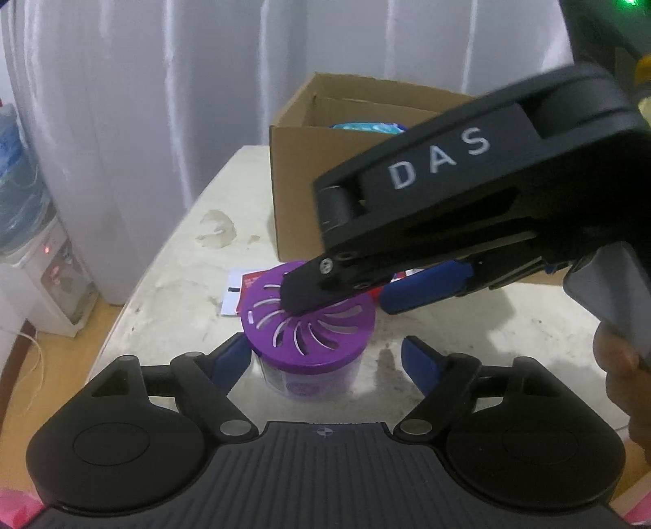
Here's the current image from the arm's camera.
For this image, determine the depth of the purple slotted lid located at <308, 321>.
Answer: Roughly 12 cm
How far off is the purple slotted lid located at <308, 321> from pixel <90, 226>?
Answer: Roughly 72 cm
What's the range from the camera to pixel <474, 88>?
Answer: Roughly 36 cm
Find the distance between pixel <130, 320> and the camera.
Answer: Roughly 18 cm
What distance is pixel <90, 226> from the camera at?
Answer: Roughly 54 cm
